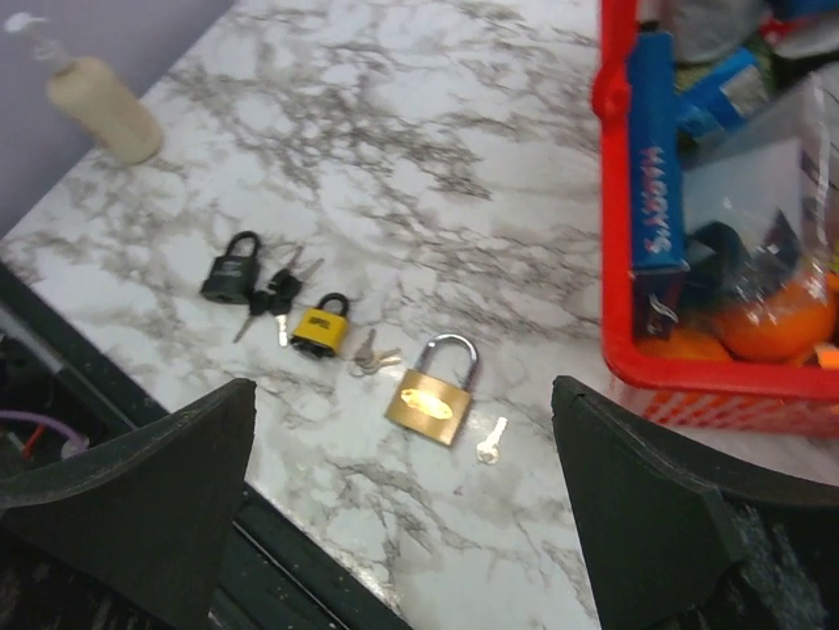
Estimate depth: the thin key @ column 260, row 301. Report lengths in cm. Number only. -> 55
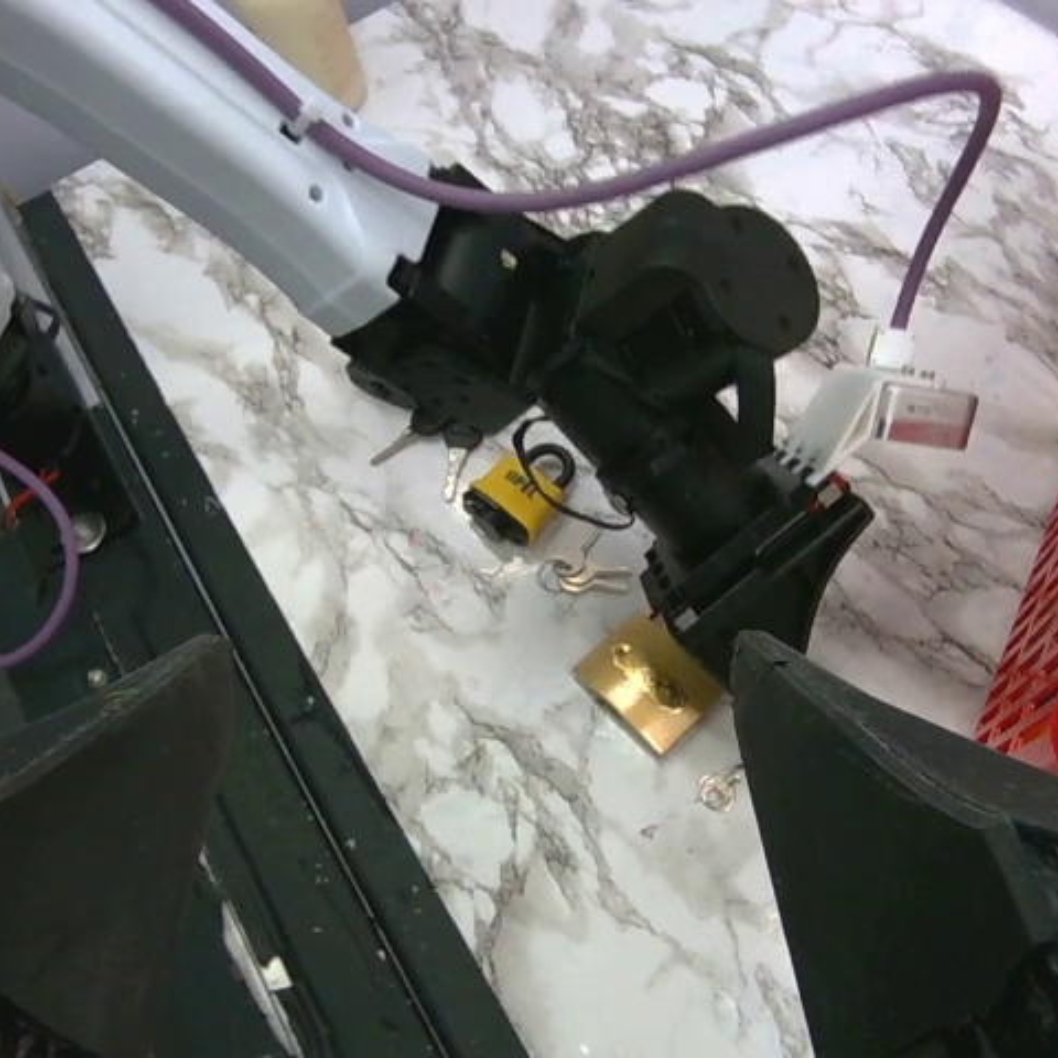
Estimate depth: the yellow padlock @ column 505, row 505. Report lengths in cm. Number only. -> 50
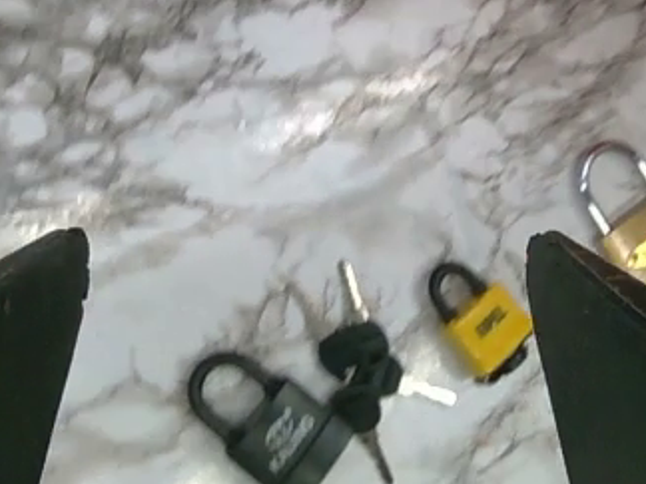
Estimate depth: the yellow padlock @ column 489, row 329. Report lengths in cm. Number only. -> 45
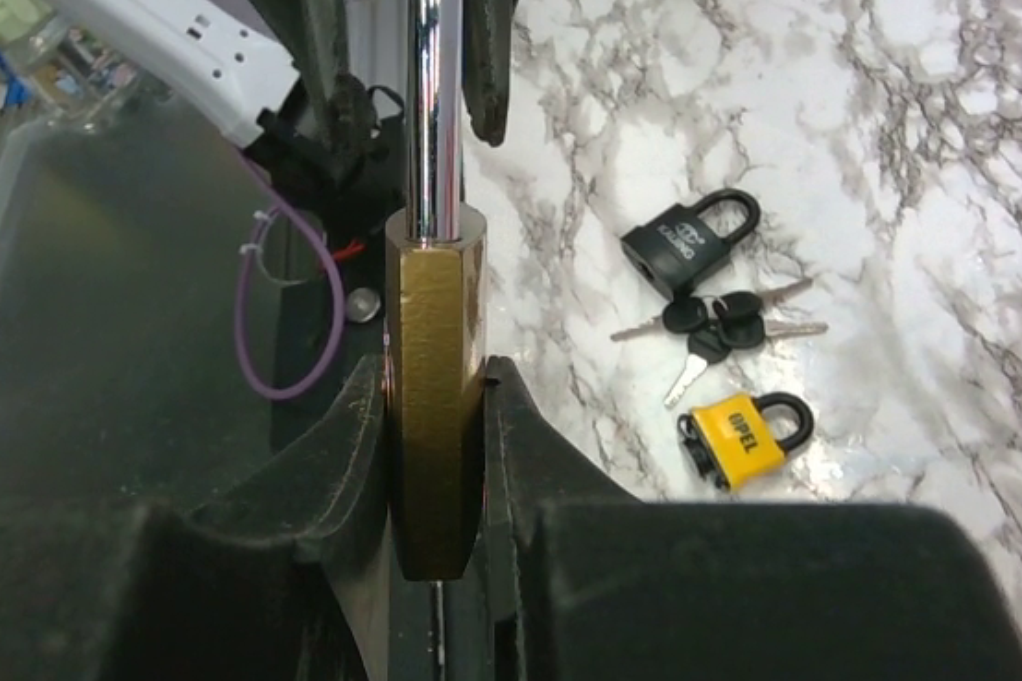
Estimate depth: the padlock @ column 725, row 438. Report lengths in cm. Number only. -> 40
